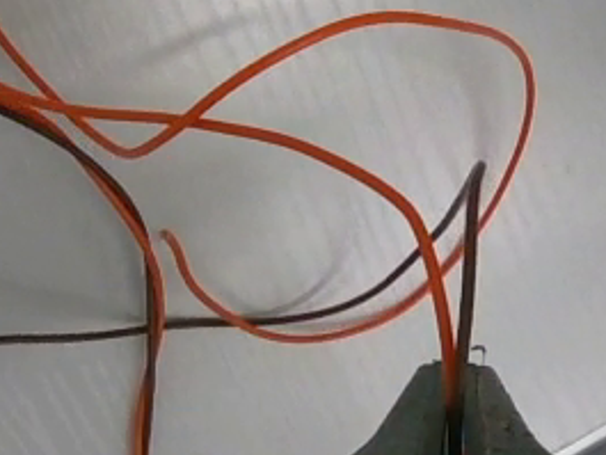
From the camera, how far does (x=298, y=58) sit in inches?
8.21

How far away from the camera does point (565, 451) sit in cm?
25.0

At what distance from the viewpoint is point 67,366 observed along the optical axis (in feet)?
0.697

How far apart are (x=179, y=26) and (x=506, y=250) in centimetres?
9.8

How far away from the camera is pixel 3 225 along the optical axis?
203 millimetres

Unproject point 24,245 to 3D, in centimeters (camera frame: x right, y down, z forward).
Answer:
(-6.1, 0.5, 20.5)

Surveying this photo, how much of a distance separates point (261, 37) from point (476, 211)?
2.69 inches

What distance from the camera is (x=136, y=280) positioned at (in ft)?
0.694

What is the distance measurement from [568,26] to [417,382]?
0.129 meters

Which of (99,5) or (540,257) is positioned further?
(540,257)

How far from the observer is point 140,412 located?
0.219 meters

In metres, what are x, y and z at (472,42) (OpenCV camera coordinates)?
(0.040, -0.045, 0.217)

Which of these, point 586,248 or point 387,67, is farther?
point 586,248

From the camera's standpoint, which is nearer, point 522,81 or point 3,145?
point 3,145

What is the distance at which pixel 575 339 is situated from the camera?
0.795 ft

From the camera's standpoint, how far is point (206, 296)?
0.216 metres

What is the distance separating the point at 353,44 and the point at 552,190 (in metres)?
0.066

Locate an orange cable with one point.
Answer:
(392,21)
